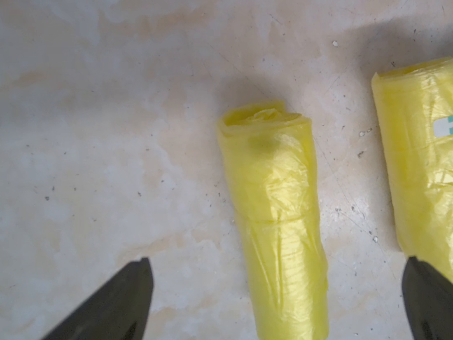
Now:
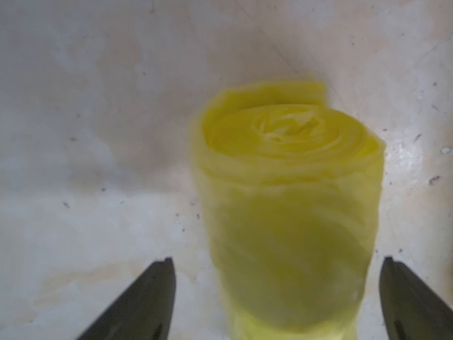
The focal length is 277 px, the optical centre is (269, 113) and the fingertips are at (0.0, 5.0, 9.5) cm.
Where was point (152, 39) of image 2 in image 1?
[192, 89]
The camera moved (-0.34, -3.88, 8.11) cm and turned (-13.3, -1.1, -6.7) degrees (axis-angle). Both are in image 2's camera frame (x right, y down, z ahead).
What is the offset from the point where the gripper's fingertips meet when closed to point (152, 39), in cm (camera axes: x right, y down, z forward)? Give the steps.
Same point in image 1: (192, 89)
Lens distortion: small
Without the rotation = (192, 89) rotated by (13.3, 1.1, 6.7) degrees = (201, 13)
Parallax in x = 201 − 152 = 49 px
Pixels from centre = 201 − 269 = -68 px
Depth = (focal length × move right − pixels from centre × move ahead) / parallax = (277 × (-0.34) − (-68) × 8.11) / 49 = (-94.18 − (-551.48)) / 49 = 457.3 / 49 = 9.3 cm
Right of the camera ≈ -3.9 cm
Down from the camera ≈ -2.3 cm
Offset = (right, down, depth) − fingertips = (-3.9, -2.3, 9.3) − (0.0, 5.0, 9.5) = (-3.9, -7.3, -0.2) cm
Between the fingers? no
